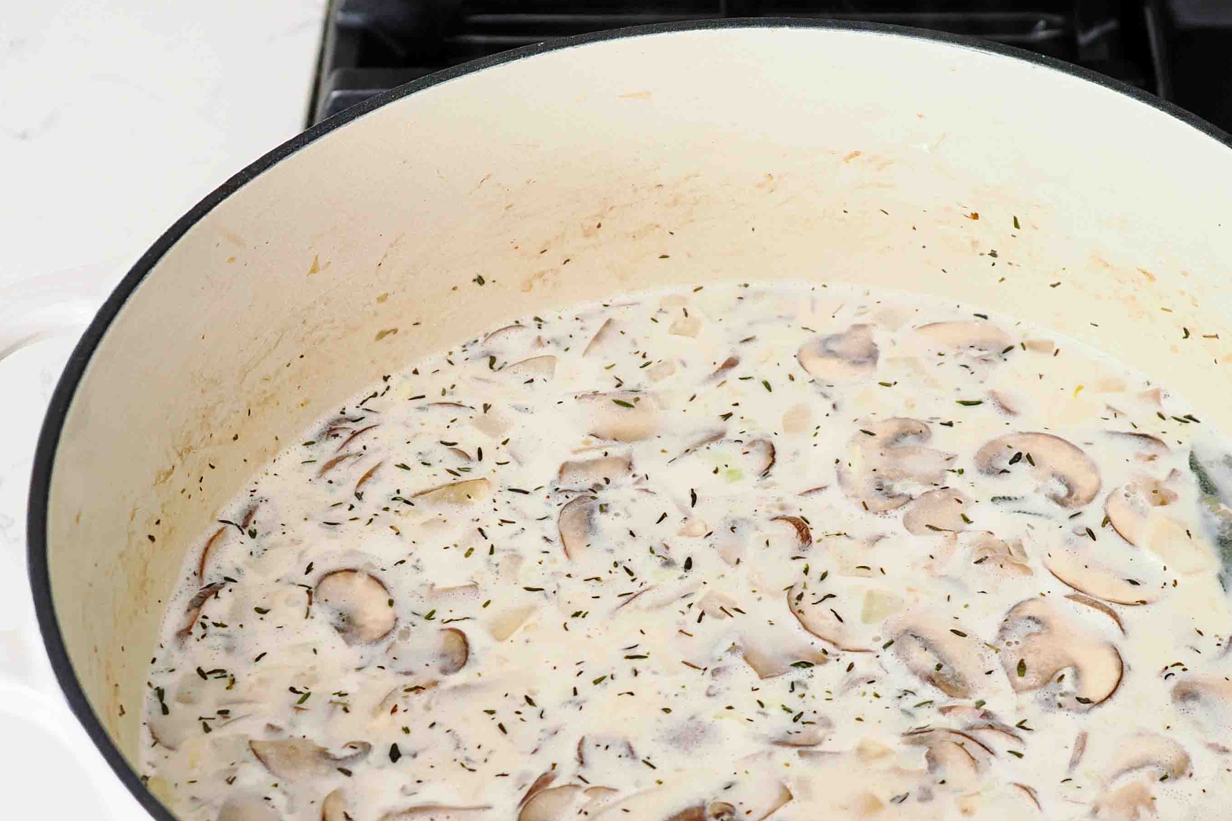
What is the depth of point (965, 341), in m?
0.897
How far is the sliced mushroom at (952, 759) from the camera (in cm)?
71.5
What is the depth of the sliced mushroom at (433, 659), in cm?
75.9
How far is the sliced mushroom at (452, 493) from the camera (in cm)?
82.1
